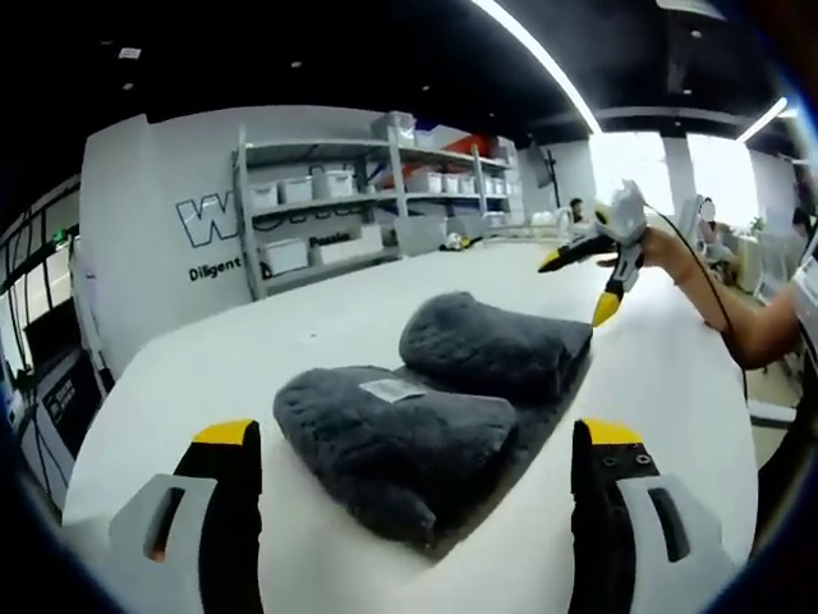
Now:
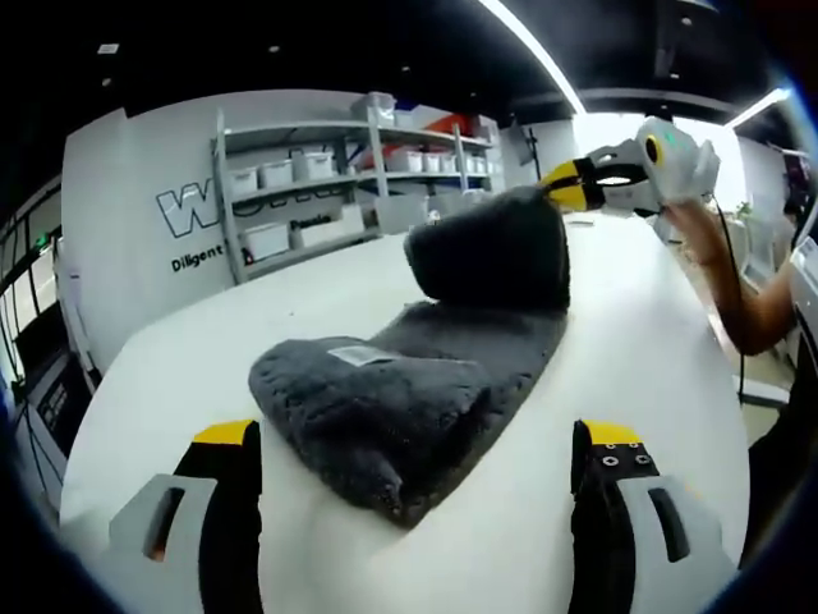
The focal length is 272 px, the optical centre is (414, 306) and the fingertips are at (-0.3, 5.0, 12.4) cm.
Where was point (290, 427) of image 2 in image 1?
[319, 461]
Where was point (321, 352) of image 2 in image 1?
[352, 385]
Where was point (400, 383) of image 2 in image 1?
[435, 421]
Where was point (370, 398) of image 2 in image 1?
[406, 438]
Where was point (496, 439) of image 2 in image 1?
[523, 474]
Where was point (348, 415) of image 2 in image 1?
[383, 453]
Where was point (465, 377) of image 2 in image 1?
[496, 416]
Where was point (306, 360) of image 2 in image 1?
[336, 392]
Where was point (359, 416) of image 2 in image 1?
[395, 455]
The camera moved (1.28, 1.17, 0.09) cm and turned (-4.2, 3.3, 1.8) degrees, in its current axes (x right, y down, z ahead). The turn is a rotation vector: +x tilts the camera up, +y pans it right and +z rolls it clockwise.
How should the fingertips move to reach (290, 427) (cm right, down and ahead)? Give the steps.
In image 1: (319, 461)
Lens distortion: too large to triangulate
Depth ≈ 14.1 cm
Right of the camera ≈ -7.5 cm
Down from the camera ≈ 7.3 cm
Offset = (right, down, depth) - fingertips = (-7.5, 7.3, 14.1) - (-0.3, 5.0, 12.4) = (-7.2, 2.3, 1.7) cm
Between the fingers? no
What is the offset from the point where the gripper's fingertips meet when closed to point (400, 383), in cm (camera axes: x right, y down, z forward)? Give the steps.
In image 1: (435, 421)
Lens distortion: small
Without the rotation = (435, 421) rotated by (4.2, -3.3, -1.8) degrees = (422, 397)
Disparity in x = 422 - 400 = 22 px
Pixels from centre = 422 - 414 = 8 px
Depth = (focal length × move right - pixels from centre × move ahead) / disparity = (272 × 1.28 - 8 × 0.09) / 22 = (348.16 - 0.72) / 22 = 347.44 / 22 = 15.8 cm
Right of the camera = (x - centre x) × depth / focal length = (400 - 414) × 15.8 / 272 = -0.8 cm
Down from the camera = (y - centre y) × depth / focal length = (383 - 306) × 15.8 / 272 = 4.5 cm
Offset = (right, down, depth) - fingertips = (-0.8, 4.5, 15.8) - (-0.3, 5.0, 12.4) = (-0.5, -0.5, 3.4) cm
Between the fingers? no
